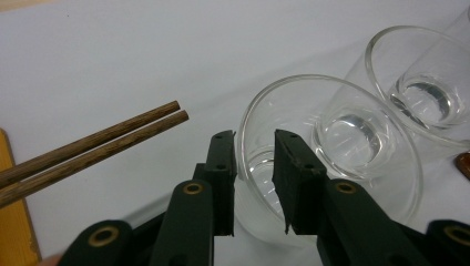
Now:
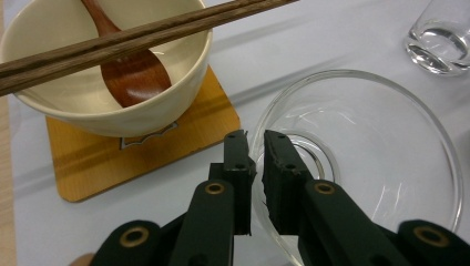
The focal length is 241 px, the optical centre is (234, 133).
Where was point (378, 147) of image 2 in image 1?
out of view
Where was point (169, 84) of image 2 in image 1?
out of view
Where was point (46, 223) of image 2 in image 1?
out of view
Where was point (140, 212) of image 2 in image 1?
out of view
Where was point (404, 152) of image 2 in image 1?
out of view
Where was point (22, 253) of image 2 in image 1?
out of view
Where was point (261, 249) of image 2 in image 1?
out of view
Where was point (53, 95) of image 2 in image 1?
out of view
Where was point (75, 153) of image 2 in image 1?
out of view
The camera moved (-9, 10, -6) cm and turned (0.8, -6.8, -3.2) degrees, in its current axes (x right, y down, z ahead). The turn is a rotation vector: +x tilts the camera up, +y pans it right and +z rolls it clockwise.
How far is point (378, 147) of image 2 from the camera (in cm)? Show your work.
Same point in image 1: out of view, so can't triangulate
Estimated depth ≈ 18.7 cm
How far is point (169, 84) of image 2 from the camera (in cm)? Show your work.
Same point in image 1: out of view, so can't triangulate
Estimated depth ≈ 17.9 cm
